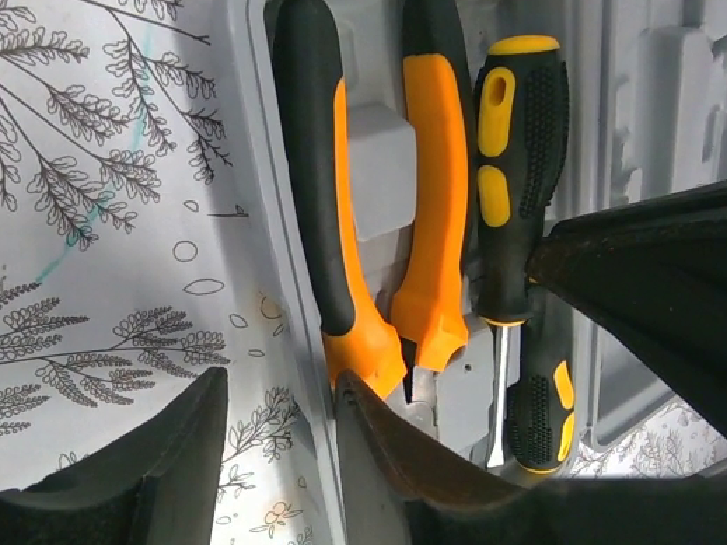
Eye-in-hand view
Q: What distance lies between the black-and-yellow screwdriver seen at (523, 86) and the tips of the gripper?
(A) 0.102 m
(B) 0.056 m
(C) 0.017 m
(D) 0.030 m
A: A
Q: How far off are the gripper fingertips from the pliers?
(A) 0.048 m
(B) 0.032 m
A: A
